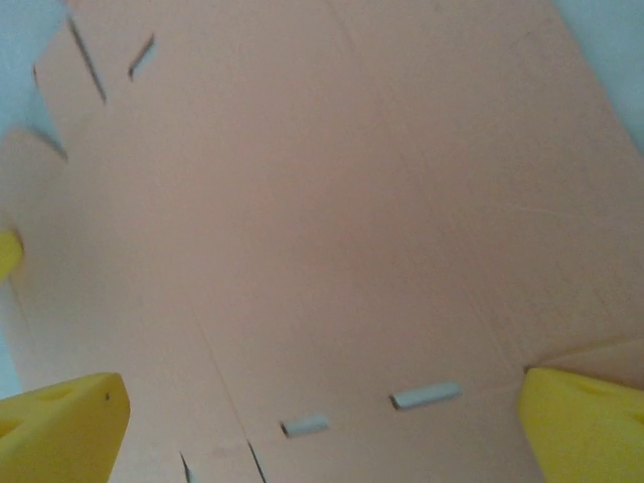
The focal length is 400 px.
The vector from the surface at <430, 314> to the sheet seen at <332, 221> has a length of 4 cm.
Relative to the camera, the sheet seen at <332, 221> sits at a depth of 12 cm.
Relative to the camera, the surface at <346, 461> sits at a depth of 12 cm.
The surface at <538, 280> lies at roughly 9 cm from the camera.
Between the surface at <611, 397> and the surface at <430, 314>, the one that lies farther from the camera is the surface at <430, 314>.
Looking through the camera, the surface at <506, 162> is about 9 cm away.
